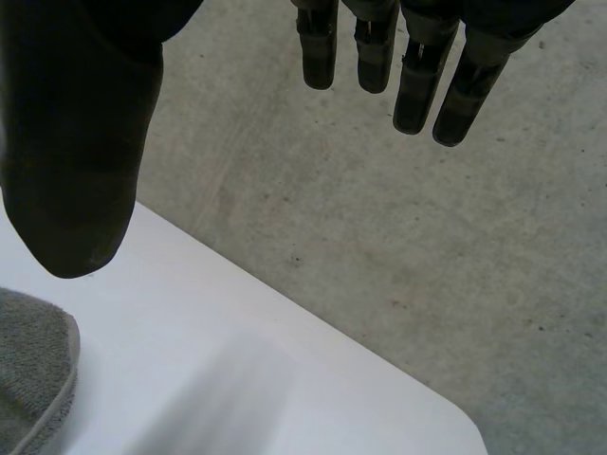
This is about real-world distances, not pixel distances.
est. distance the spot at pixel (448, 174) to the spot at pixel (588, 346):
38.7cm.
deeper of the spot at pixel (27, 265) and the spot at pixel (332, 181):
The spot at pixel (332, 181).
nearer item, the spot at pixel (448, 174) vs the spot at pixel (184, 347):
The spot at pixel (184, 347).
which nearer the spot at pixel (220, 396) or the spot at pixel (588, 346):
The spot at pixel (220, 396).
